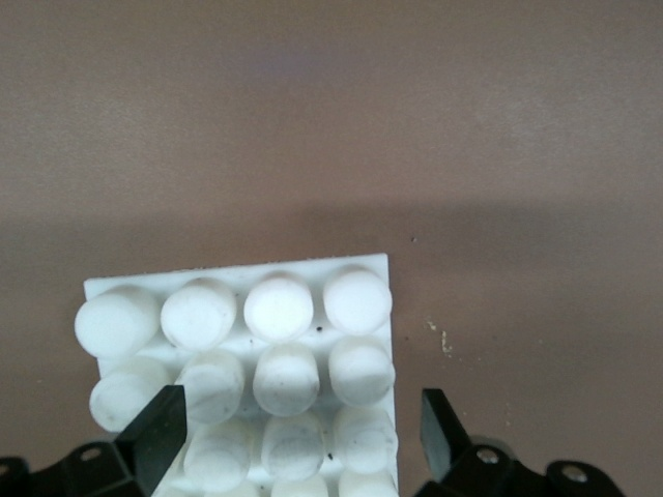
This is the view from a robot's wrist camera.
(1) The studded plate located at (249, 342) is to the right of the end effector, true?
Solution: No.
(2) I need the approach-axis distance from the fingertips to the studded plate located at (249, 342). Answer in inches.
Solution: 0.6 inches.
